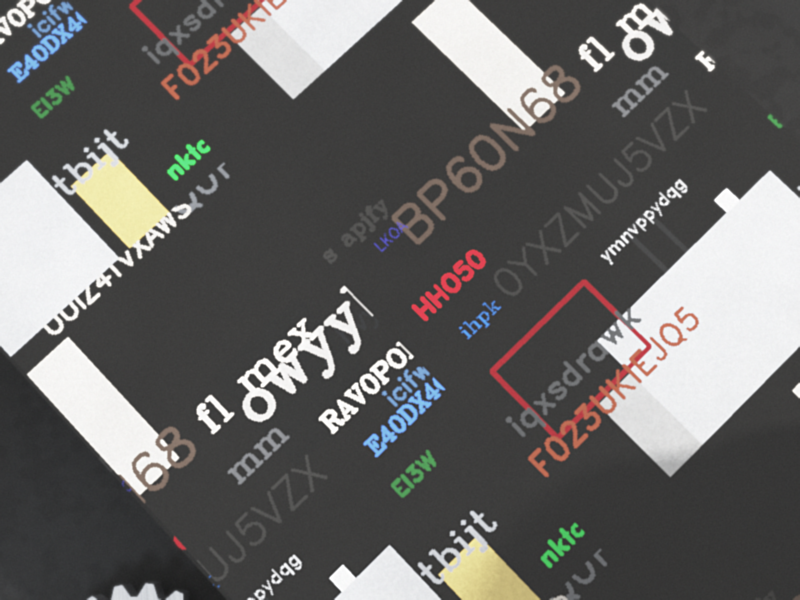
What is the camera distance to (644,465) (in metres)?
0.25

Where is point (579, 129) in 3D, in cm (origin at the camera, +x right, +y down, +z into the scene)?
(4.1, -3.8, 26.0)

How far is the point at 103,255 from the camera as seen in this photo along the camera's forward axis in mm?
256

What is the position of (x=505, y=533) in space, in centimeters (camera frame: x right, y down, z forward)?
(2.2, 5.0, 24.4)

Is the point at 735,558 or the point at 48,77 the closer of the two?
the point at 735,558

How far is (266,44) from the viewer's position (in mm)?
264

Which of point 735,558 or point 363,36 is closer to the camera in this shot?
point 735,558

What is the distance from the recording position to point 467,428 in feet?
0.81

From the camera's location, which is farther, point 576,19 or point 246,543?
point 576,19

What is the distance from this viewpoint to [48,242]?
25.6 cm

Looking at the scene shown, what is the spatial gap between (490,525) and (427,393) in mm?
31

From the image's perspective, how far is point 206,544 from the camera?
9.62 inches

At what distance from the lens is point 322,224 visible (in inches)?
10.09

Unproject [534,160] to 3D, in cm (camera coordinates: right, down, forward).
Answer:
(3.0, -3.1, 25.8)

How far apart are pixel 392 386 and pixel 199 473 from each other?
0.04 m

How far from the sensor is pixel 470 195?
25.7cm

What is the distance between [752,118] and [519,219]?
0.06m

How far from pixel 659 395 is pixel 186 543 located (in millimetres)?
106

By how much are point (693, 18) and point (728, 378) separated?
3.96 inches

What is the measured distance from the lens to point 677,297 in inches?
9.95

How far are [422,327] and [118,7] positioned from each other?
10.3 centimetres
